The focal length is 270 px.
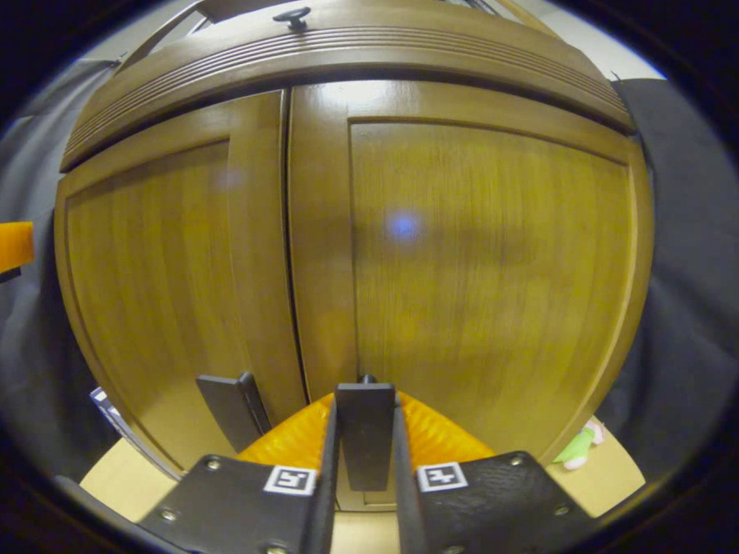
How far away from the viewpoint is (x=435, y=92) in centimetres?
10.4

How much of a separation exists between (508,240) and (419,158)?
0.224 ft

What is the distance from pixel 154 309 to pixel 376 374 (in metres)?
0.165

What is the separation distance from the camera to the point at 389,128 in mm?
113

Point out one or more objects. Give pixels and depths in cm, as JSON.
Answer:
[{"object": "wooden double-door shoe cabinet", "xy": [461, 255], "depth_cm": 13.4}]

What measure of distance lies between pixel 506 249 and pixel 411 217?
57mm

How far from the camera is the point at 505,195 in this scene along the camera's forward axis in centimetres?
12.4

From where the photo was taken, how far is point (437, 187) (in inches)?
4.84

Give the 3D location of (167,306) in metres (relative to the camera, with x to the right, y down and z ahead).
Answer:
(-0.138, 0.022, 0.143)

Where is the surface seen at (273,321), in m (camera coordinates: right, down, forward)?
(-0.052, 0.027, 0.136)

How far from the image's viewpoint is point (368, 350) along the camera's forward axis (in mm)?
149

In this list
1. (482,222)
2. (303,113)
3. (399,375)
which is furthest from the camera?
(399,375)

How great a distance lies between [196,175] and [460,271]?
0.162m

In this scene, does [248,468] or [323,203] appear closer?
[248,468]

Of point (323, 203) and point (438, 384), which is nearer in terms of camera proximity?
point (323, 203)

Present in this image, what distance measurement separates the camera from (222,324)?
14.6 centimetres

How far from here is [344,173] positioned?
118 mm

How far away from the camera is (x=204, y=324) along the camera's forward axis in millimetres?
146
